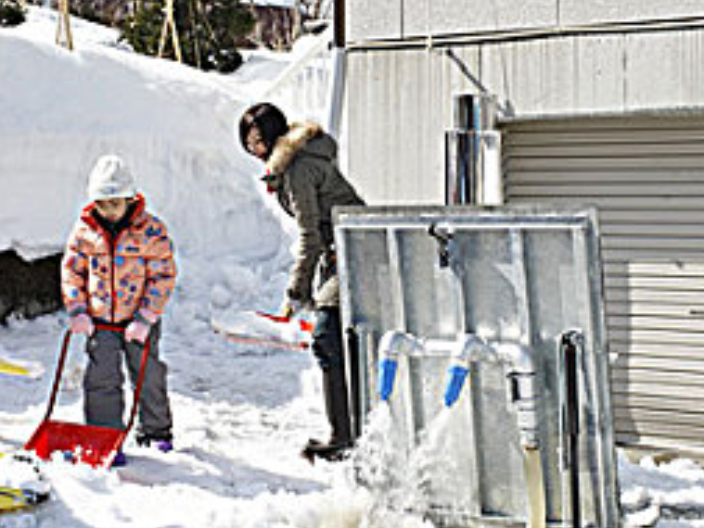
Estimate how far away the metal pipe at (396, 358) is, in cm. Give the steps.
Endpoints: (416, 336), (378, 398)
True span ≈ 28.4 cm
Span in pixels = sqrt((416 - 378)^2 + (398 - 336)^2) = 73 px
Focal length ≈ 1300 px
Depth = focal length * true span / span in pixels = 1300 * 28.4 / 73 = 505.8 cm
